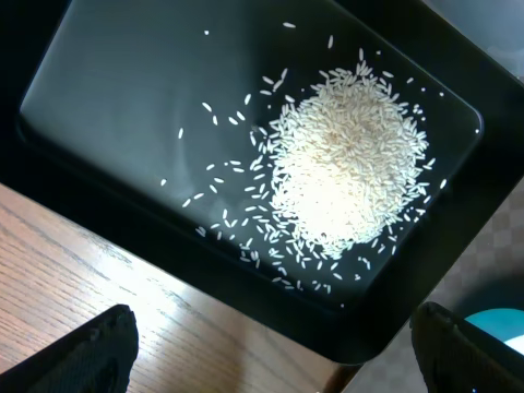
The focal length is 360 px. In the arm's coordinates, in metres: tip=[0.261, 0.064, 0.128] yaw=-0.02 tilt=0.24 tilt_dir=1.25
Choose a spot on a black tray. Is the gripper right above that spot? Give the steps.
Black tray: pixel (74, 141)
Spot straight below the gripper: (255, 202)
Error right in the picture ≈ -0.109 m
Error up in the picture ≈ 0.039 m
Picture right, in the arm's axes = (cos(yaw), sin(yaw)) = (cos(-0.02), sin(-0.02)) = (1.000, -0.020)
Picture up, in the arm's axes = (-sin(yaw), cos(yaw)) = (0.020, 1.000)
Move = error right * picture right + error up * picture up = -0.109 * (1.000, -0.020) + 0.039 * (0.020, 1.000) = (-0.108, 0.041) m
Target = tip + move = (0.261, 0.064) + (-0.108, 0.041) = (0.153, 0.105) m
Distance to move = sqrt((-0.108)^2 + 0.041^2) = 0.116 m
Lined up (within 0.02 m)? 0.116 >= 0.02, so no
